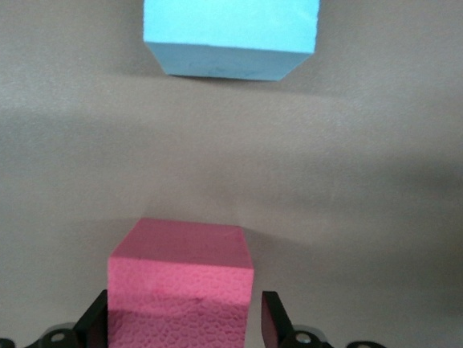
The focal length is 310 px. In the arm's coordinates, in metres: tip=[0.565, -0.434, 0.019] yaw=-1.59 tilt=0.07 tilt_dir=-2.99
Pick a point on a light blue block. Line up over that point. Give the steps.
Light blue block: at (230, 36)
Where the gripper would land: (189, 314)
Gap right in the image: about 0.020 m
Gap up in the image: about 0.124 m
Image right, in the arm's axes = (cos(yaw), sin(yaw)) = (cos(-1.59), sin(-1.59)) = (-0.019, -1.000)
Image up, in the arm's axes = (-sin(yaw), cos(yaw)) = (1.000, -0.019)
Move = gap right * image right + gap up * image up = 0.020 * (-0.019, -1.000) + 0.124 * (1.000, -0.019) = (0.124, -0.022) m
Target = tip + move = (0.565, -0.434) + (0.124, -0.022) = (0.689, -0.456) m
Length of the move = sqrt(0.124^2 + (-0.022)^2) = 0.126 m
Lined up before the move (within 0.02 m)? 0.126 >= 0.02, so no
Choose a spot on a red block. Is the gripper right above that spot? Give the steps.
Red block: at (181, 305)
Where the gripper would land: (189, 314)
Gap right in the image: about -0.001 m
Gap up in the image: about 0.023 m
Image right, in the arm's axes = (cos(yaw), sin(yaw)) = (cos(-1.59), sin(-1.59)) = (-0.019, -1.000)
Image up, in the arm's axes = (-sin(yaw), cos(yaw)) = (1.000, -0.019)
Move = gap right * image right + gap up * image up = -0.001 * (-0.019, -1.000) + 0.023 * (1.000, -0.019) = (0.023, 0.001) m
Target = tip + move = (0.565, -0.434) + (0.023, 0.001) = (0.588, -0.433) m
Length of the move = sqrt(0.023^2 + 0.001^2) = 0.023 m
Lined up (within 0.02 m)? 0.023 >= 0.02, so no
